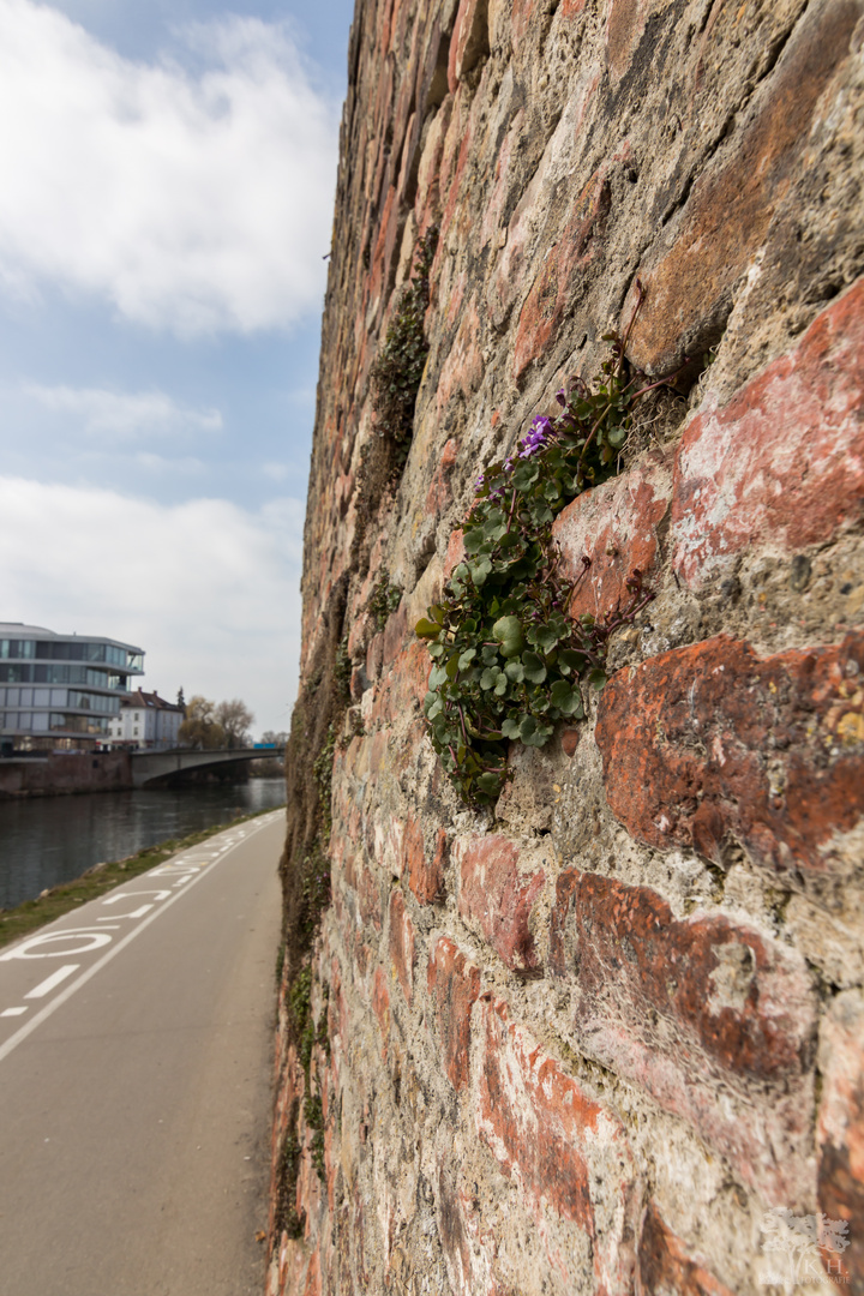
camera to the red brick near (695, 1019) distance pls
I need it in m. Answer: 0.429
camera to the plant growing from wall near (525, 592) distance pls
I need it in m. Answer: 0.467
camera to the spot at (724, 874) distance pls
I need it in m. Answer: 0.431
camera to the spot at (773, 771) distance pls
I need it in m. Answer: 0.424
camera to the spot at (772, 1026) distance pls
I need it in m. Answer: 0.422
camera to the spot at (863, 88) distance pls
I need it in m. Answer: 0.424
